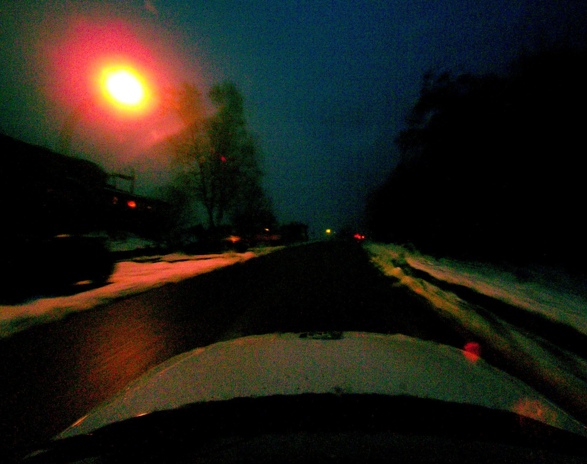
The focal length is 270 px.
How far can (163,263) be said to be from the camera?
1417cm

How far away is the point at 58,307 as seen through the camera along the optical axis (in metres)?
5.69

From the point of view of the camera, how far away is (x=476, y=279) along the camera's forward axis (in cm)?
639

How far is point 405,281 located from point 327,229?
2215 inches

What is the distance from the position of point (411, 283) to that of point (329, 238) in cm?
5659

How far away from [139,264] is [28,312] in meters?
9.12

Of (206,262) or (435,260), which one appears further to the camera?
(206,262)

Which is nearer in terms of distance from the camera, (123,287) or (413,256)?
(123,287)

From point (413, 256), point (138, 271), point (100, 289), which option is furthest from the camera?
point (413, 256)

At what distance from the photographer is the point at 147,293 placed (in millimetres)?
7379

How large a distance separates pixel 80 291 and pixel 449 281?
925 centimetres

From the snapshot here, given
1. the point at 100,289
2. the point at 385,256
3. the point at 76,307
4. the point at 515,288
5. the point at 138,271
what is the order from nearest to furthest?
the point at 515,288 < the point at 76,307 < the point at 100,289 < the point at 138,271 < the point at 385,256

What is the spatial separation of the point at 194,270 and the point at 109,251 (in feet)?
8.95

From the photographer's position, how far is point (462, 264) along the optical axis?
1117 cm

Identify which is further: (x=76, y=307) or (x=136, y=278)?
(x=136, y=278)

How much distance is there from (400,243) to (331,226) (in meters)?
42.2

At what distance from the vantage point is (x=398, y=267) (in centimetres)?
902

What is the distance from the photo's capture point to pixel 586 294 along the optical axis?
545 centimetres

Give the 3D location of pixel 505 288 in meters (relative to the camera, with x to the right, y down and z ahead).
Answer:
(4.40, 1.16, 5.28)

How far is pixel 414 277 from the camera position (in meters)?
7.36

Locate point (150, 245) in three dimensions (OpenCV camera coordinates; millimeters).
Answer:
(-9376, 917, 19285)

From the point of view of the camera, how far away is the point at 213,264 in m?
12.5

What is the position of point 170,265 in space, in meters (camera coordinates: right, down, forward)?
(-5.48, 1.48, 13.06)
